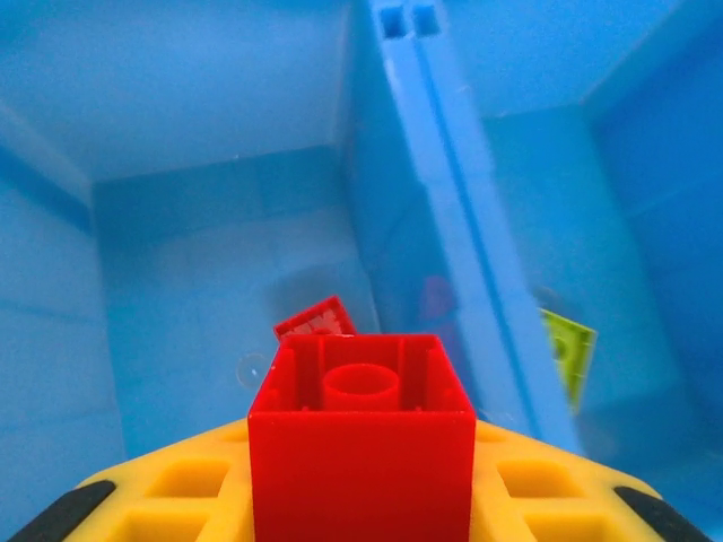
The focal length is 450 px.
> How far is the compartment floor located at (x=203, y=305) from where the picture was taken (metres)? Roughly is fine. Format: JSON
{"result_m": 0.21}
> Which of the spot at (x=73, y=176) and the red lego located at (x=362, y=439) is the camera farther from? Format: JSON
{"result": "spot at (x=73, y=176)"}
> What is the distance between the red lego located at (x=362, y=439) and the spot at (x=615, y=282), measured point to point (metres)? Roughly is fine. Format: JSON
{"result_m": 0.23}
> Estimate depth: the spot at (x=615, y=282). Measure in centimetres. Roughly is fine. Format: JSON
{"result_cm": 24}
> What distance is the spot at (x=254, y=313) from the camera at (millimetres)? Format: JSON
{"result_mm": 216}
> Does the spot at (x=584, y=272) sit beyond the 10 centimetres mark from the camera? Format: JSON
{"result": true}
